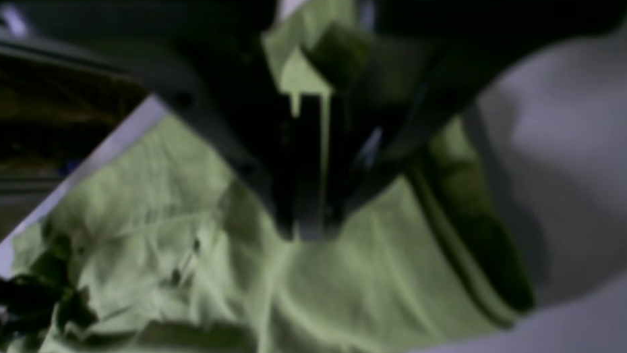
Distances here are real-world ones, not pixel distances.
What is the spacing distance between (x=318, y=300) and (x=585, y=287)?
0.350 feet

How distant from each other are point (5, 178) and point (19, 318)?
30.39 inches

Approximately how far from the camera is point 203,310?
0.768ft

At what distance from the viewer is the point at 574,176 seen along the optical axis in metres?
0.120

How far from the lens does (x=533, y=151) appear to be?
5.01 inches

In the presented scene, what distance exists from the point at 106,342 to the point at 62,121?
946 mm

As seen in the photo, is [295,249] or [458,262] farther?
[295,249]

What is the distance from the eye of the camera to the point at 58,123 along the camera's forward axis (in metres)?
1.033

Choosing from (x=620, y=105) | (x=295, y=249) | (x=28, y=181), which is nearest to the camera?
(x=620, y=105)

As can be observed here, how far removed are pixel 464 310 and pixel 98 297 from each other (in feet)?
1.124

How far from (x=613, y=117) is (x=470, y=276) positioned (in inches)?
2.66

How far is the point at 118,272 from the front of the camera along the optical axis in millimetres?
318

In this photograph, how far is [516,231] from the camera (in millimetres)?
129

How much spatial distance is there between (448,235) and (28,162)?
1177 millimetres

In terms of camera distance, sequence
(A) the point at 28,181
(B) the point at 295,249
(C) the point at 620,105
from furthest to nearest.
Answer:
(A) the point at 28,181 → (B) the point at 295,249 → (C) the point at 620,105

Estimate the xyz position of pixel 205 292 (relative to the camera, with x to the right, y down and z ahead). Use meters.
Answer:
(-0.073, 0.078, 0.231)

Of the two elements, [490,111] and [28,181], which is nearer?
[490,111]

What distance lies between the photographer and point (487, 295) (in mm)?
124

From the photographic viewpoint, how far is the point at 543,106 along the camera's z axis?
0.415ft

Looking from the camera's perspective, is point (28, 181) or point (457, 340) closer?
point (457, 340)

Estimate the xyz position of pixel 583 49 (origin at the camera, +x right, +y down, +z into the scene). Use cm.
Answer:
(8.9, -4.1, 12.1)

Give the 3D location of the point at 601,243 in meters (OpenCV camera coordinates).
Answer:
(0.092, 0.022, 0.114)

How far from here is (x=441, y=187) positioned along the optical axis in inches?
5.59
